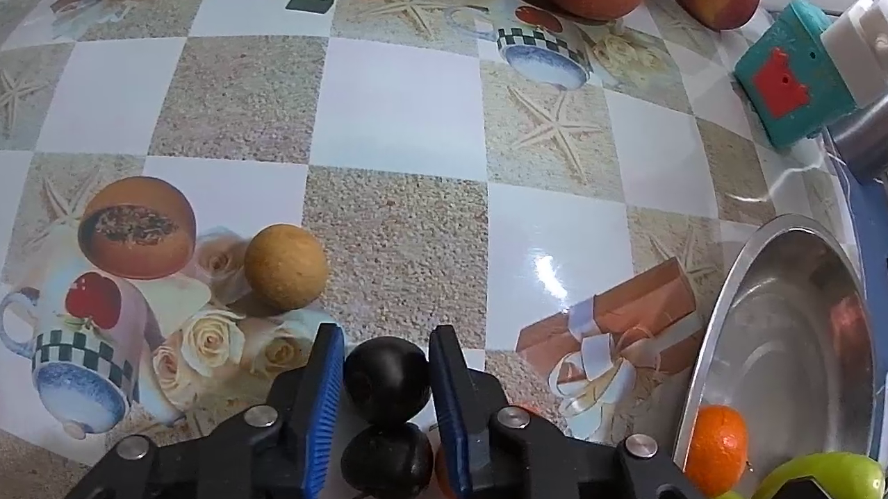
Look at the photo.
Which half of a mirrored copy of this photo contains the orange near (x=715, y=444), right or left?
Left
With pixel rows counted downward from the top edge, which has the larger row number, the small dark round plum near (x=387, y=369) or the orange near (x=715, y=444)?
The orange
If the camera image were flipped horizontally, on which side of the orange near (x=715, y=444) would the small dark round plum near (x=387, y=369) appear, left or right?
Right
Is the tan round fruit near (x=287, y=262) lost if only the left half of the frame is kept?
No
